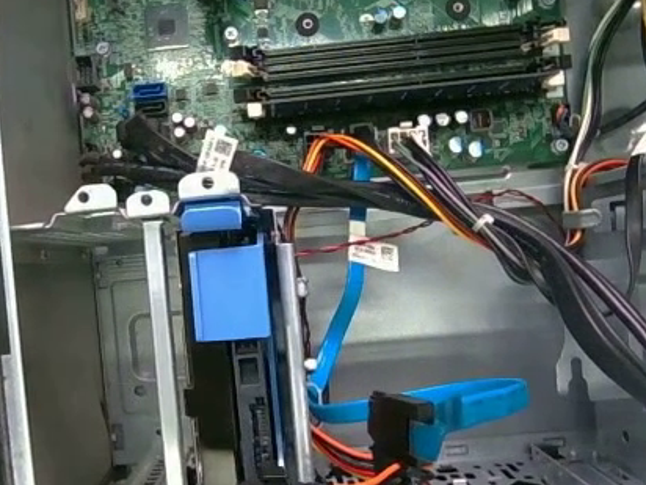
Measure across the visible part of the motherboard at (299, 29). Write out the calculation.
True span ≈ 23.9 cm
Edge pixels: (74, 29), (563, 29)
Apparent span = 563 - 74 = 489 px
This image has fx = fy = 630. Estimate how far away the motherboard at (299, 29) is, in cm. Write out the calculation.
Distance = focal length · true span / apparent span = 630 · 23.9 / 489 = 30.8 cm
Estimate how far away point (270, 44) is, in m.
0.314
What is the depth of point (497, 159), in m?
0.310
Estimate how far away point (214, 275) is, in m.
0.177
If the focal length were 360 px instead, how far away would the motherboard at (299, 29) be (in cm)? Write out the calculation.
Distance = focal length · true span / apparent span = 360 · 23.9 / 489 = 17.6 cm
